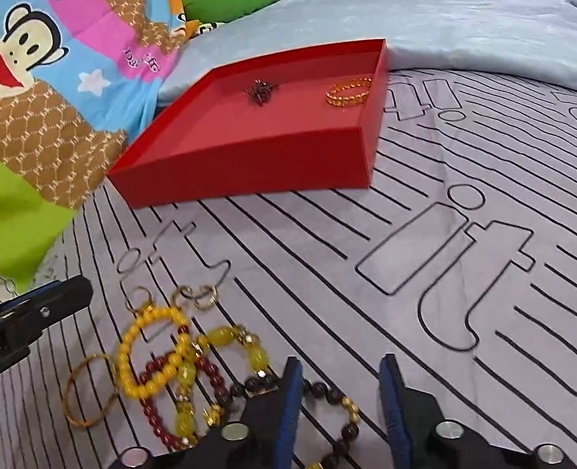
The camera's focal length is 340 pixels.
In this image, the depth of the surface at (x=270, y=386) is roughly 0.156 m.
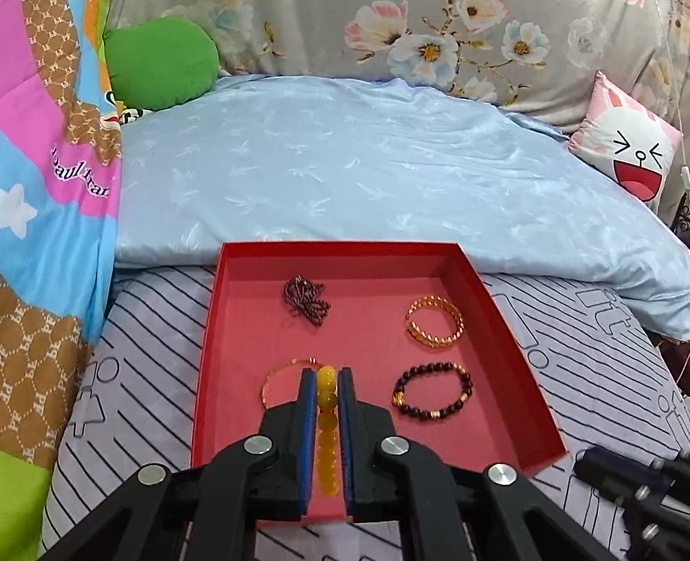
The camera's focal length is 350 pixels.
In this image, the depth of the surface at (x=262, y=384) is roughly 0.260 m.
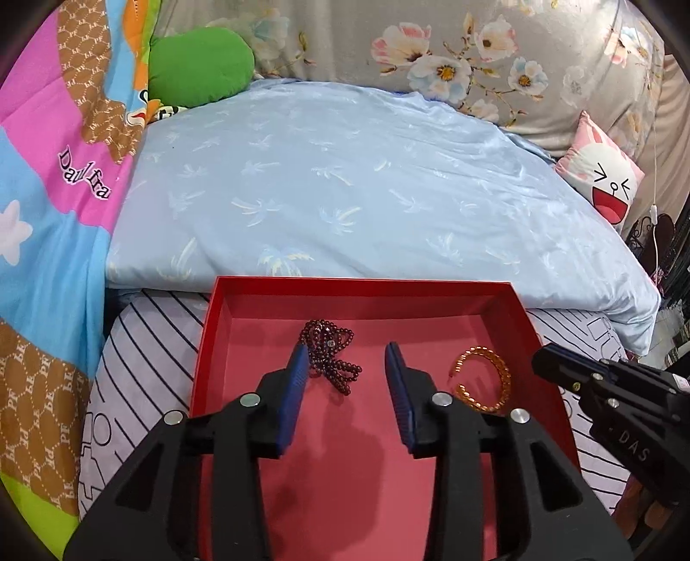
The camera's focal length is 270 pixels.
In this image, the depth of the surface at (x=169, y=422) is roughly 0.061 m.
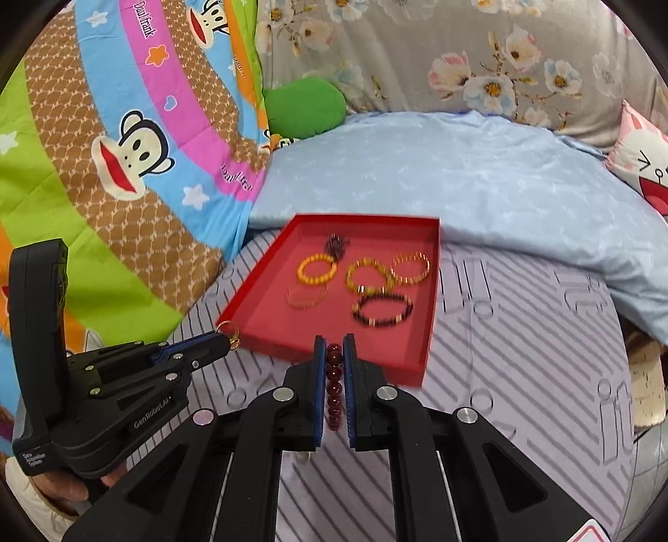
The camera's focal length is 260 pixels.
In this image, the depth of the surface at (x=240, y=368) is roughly 0.294 m.
